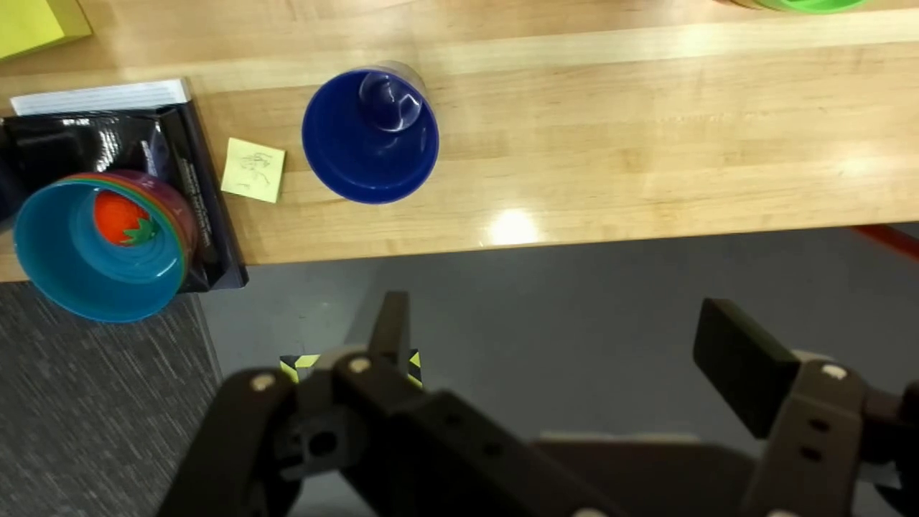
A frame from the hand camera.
Question: In the real world, how wide is the sticky note at (253,169)?
Answer: Best guess: 5.2 cm.

Question: From this vantage point, how far off is the sticky note at (253,169)?
Answer: About 49.3 cm.

Question: Tell me how far it is between the black box at (72,136) and the dark blue cup at (370,136).
Answer: About 24.1 cm apart.

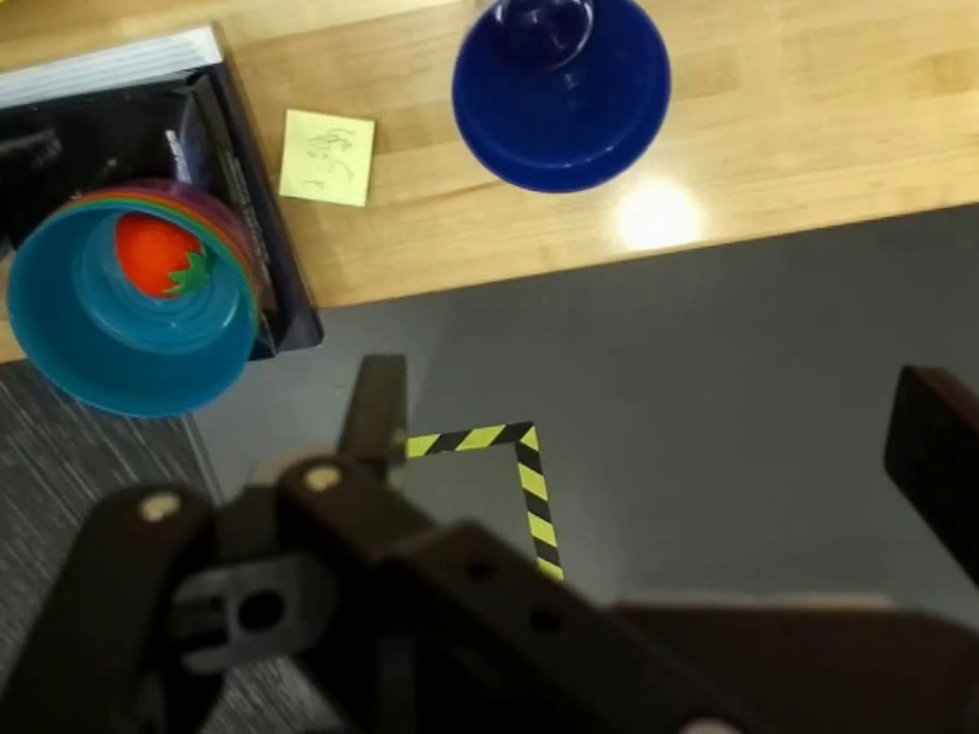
Question: From this vantage point, how far off is the worktop at (867,32)?
Answer: About 49.6 cm.

Question: Tell me how far it is between the sticky note at (326,157) and the stacked bowls at (133,370).
Answer: About 16.0 cm apart.

